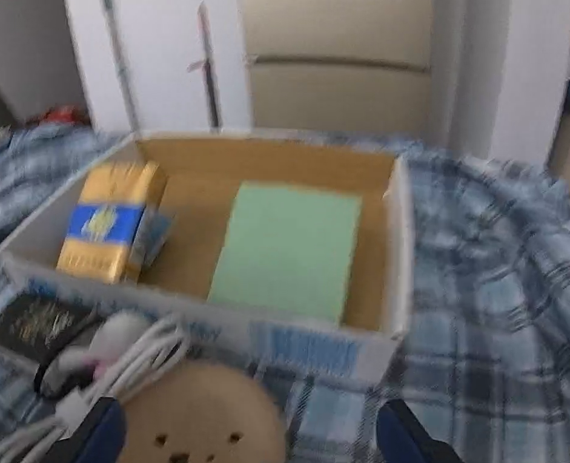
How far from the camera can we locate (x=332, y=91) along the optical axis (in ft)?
3.350

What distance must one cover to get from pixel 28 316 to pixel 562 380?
306 mm

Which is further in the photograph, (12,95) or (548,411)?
(12,95)

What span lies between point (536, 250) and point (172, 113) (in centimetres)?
170.2

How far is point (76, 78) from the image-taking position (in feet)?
9.771

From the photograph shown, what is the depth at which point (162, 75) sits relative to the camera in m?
1.540

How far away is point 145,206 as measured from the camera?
207mm

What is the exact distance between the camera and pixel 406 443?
0.084 m

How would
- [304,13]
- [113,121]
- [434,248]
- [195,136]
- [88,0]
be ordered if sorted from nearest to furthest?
[434,248] < [195,136] < [304,13] < [88,0] < [113,121]

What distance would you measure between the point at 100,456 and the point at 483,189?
1.003 feet

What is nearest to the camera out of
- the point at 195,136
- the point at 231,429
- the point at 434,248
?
the point at 231,429

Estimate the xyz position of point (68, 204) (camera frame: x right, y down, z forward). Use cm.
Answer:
(-16.4, -2.7, 25.2)

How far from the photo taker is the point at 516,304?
20.1 cm

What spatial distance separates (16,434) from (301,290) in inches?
6.48

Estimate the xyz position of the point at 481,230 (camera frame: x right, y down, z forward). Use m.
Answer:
(0.151, -0.007, 0.259)

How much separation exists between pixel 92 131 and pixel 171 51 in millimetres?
1260

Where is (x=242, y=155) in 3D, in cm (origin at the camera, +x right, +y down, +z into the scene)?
(-3.5, -6.7, 31.7)

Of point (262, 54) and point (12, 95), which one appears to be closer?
point (262, 54)

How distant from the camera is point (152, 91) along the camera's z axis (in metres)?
1.592

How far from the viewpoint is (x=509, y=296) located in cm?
20.9

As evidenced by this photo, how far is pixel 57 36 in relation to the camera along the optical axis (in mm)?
2605

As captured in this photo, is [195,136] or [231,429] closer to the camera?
[231,429]

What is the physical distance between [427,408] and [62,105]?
12.060 ft
